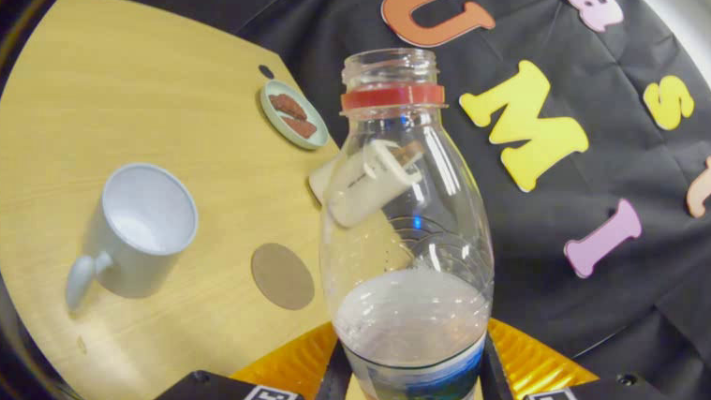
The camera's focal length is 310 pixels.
**Question:** What distance is the small green plate at (293, 114) from the camera at, in mm? Tell me briefly.
**Answer:** Depth: 679 mm.

**Question:** Estimate how far from the lens the round brown coaster at (282, 274) is. Answer in mm. Tell me briefly.
**Answer:** About 397 mm from the camera.

**Question:** Depth to the spot at pixel (309, 207), please. Answer in mm. Tell me briefly.
**Answer:** 542 mm or so.

